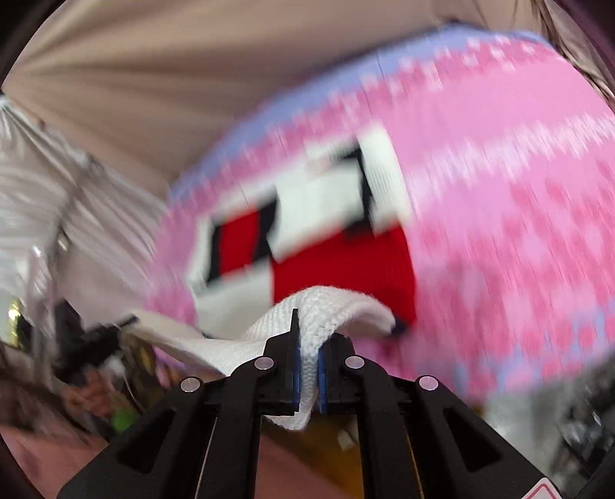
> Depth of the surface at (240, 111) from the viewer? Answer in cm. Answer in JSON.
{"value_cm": 72.7}
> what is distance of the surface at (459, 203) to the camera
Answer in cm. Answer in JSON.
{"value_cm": 26.7}
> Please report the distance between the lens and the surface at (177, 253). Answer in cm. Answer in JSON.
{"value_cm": 72.2}
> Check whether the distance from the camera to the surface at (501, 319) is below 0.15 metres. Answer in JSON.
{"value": false}
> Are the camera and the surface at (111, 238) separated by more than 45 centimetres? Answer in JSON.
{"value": true}
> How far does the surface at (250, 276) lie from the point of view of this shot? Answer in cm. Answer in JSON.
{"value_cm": 44.8}
